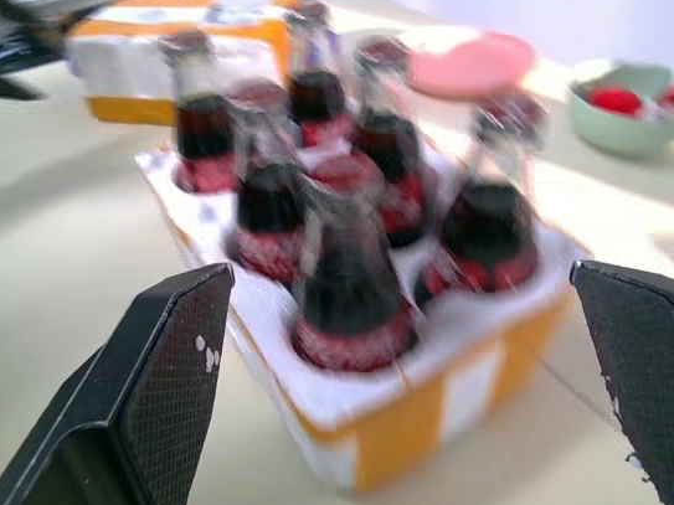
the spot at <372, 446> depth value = 8.7 inches.
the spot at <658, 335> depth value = 2.9 inches.
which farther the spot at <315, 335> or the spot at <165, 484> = The spot at <315, 335>.
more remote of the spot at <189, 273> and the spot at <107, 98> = The spot at <107, 98>.
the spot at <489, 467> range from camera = 10.4 inches.
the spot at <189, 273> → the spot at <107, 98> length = 21.4 inches.
